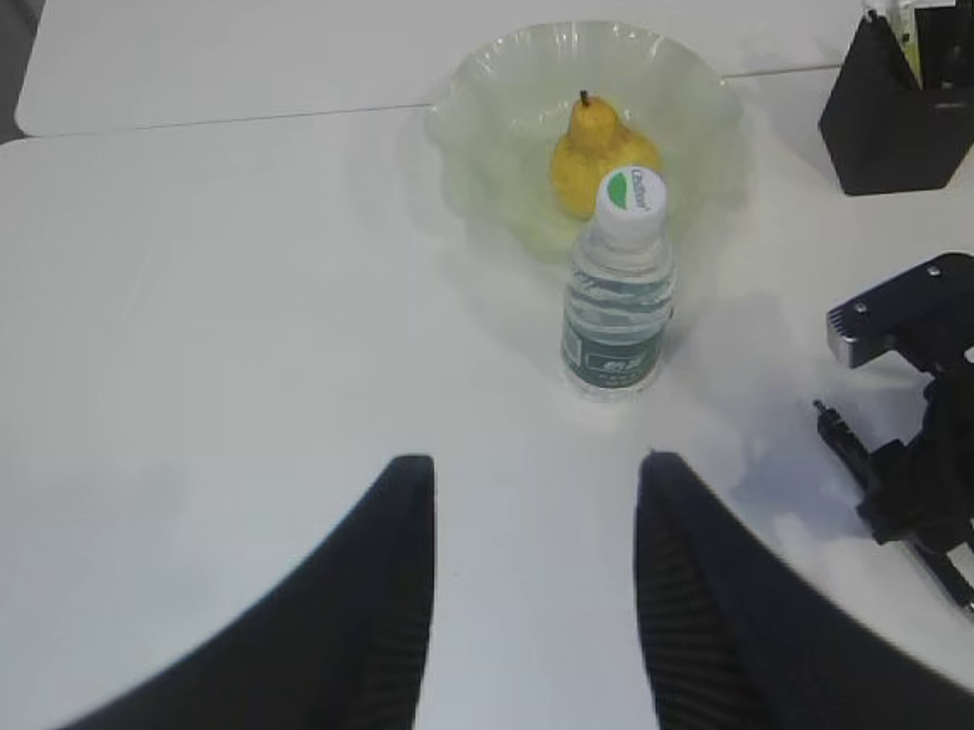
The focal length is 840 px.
Is the width of the bottle near (618, 296) under 90 mm?
Yes
Relative to the plate near (484, 101), is the bottle near (618, 296) closer to or farther from the camera?
Closer
The plate near (484, 101) doesn't move. Which way, right or left, does the pen holder near (910, 118) need to travel in the image to reach it?
Left
To land on the pear near (590, 152), should the bottle near (618, 296) move up or down on screen?
Up
